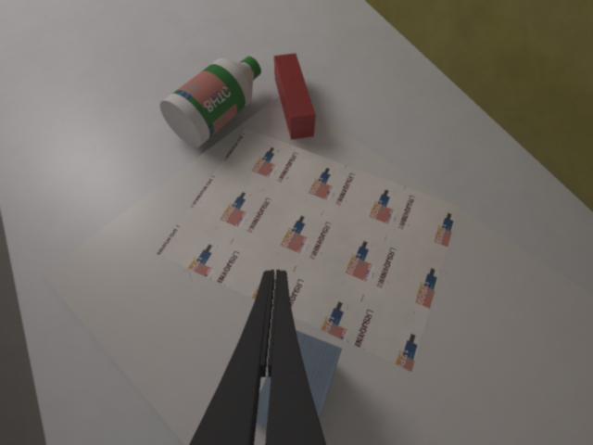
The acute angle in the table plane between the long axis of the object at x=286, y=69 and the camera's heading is 14°.
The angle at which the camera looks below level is 60°.
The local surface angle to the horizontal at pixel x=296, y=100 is 0°.
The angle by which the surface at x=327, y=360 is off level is 0°.
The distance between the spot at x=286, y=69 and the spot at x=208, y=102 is 0.13 m.
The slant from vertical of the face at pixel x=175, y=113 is 0°.
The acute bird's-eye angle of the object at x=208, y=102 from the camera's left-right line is 53°.
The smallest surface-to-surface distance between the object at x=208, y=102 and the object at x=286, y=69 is 0.02 m.
